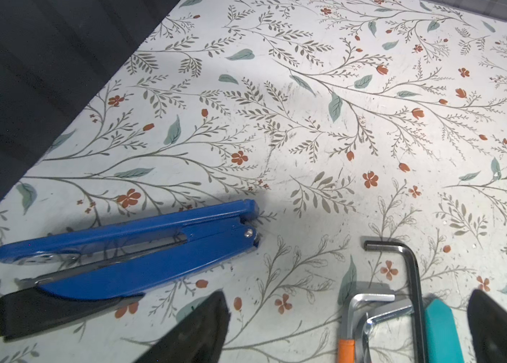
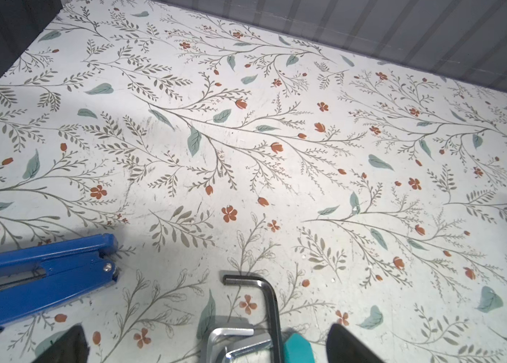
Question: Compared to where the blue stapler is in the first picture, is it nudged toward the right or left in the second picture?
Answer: Left.

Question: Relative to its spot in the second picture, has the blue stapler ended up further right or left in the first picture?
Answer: Right.

